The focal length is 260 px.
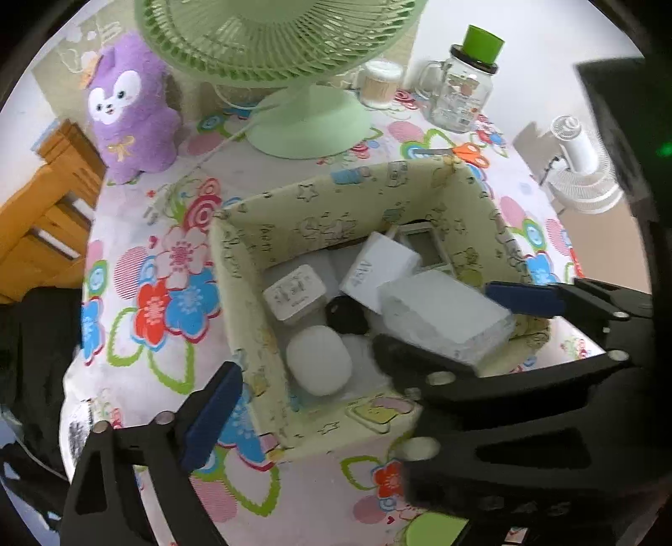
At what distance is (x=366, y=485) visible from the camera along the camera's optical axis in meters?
0.185

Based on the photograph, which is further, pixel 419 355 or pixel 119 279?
pixel 119 279

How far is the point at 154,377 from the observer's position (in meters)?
0.198

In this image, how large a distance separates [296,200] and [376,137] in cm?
22.3

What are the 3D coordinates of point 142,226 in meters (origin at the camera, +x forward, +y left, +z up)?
(0.244, 0.243, 0.083)

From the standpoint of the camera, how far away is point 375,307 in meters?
0.194

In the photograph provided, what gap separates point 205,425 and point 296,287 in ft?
0.388

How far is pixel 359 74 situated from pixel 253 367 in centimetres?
41.6

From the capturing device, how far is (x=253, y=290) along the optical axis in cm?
16.7

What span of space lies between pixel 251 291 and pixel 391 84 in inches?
13.88

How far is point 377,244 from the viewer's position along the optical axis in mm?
200

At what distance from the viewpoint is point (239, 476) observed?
179mm

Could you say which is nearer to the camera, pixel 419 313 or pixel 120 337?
pixel 419 313

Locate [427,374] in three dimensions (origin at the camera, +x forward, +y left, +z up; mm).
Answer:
(80, -30, -27)

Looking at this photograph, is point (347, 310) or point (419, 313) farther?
point (347, 310)

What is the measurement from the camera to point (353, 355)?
8.27 inches

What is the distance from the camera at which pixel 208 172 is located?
269 millimetres

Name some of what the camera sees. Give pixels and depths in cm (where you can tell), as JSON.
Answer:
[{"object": "purple plush", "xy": [130, 109]}, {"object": "fabric bin", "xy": [235, 269], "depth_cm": 14.4}, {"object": "green fan", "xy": [311, 122], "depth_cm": 27.4}, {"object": "smaller plug", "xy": [294, 294], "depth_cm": 17.7}, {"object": "clear box", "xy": [445, 315]}, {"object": "white oval case", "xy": [319, 361], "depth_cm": 19.0}]
